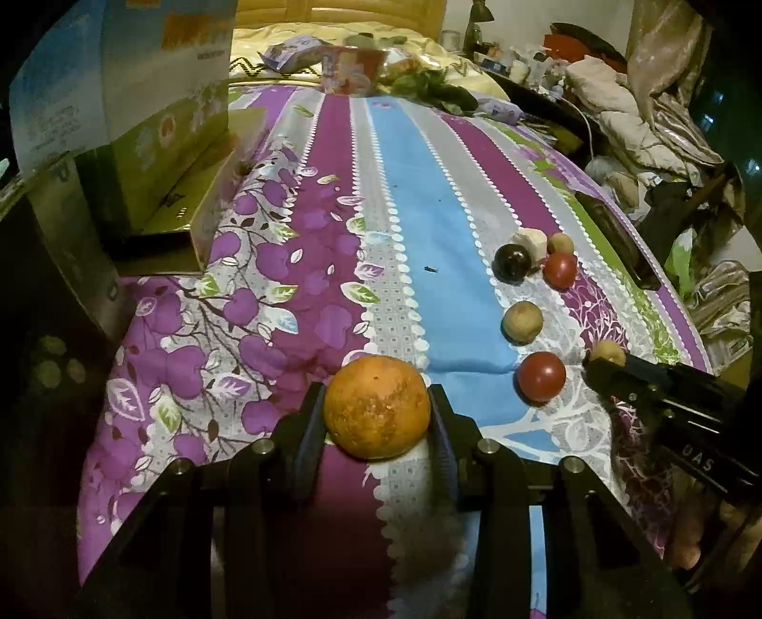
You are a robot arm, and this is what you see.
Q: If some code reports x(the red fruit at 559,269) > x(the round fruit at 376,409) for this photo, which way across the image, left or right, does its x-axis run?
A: Right
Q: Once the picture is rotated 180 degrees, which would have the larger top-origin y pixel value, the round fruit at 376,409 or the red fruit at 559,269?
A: The red fruit
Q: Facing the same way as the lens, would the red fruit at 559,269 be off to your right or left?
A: Right
